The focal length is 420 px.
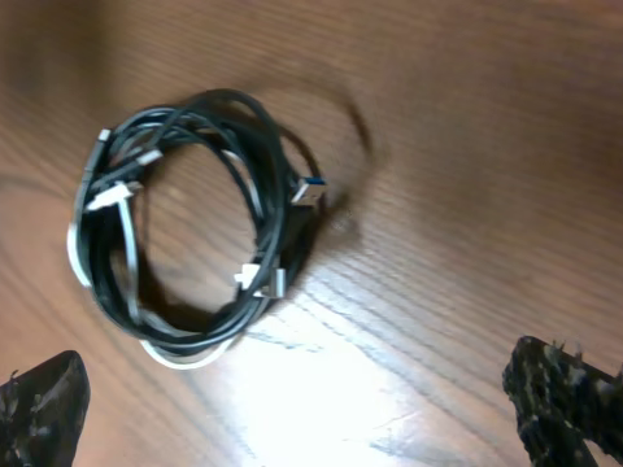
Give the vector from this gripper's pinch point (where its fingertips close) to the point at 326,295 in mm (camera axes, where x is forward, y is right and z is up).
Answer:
(116, 13, 4)

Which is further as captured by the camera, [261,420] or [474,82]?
[261,420]

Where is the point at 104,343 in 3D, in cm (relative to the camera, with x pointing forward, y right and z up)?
(26.2, -13.3, -7.0)

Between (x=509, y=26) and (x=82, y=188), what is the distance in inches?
8.84

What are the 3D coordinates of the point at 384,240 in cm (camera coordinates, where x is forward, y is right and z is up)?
(20.0, 3.4, -0.3)

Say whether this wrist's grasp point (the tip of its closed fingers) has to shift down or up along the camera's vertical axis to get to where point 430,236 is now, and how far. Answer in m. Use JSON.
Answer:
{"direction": "up", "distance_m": 0.033}

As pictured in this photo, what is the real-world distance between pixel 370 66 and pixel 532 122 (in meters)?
0.075

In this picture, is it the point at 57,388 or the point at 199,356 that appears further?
the point at 199,356

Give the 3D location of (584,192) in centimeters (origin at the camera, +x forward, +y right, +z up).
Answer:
(17.3, 10.8, 1.6)

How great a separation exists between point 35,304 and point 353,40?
0.885ft

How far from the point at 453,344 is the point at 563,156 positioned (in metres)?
0.091

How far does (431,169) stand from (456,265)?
0.044m

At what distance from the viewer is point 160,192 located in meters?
0.244

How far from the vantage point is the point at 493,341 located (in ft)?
0.610

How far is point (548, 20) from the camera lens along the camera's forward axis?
0.576ft

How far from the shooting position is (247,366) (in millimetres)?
227

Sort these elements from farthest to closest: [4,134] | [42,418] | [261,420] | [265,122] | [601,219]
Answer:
[4,134]
[261,420]
[265,122]
[601,219]
[42,418]

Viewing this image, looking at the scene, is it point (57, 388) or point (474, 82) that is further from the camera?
point (474, 82)

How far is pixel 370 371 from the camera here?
20.4 cm

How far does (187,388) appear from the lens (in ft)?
0.791

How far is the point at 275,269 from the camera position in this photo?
0.185 m

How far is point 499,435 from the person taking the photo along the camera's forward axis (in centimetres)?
18.6

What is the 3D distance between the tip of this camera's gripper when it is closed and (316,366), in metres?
0.124

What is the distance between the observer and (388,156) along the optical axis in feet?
0.652

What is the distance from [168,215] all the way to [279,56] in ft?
0.357

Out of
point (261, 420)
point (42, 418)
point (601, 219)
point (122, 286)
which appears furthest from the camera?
point (122, 286)

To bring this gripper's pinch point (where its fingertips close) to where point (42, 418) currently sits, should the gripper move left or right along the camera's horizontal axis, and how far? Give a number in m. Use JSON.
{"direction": "left", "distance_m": 0.047}
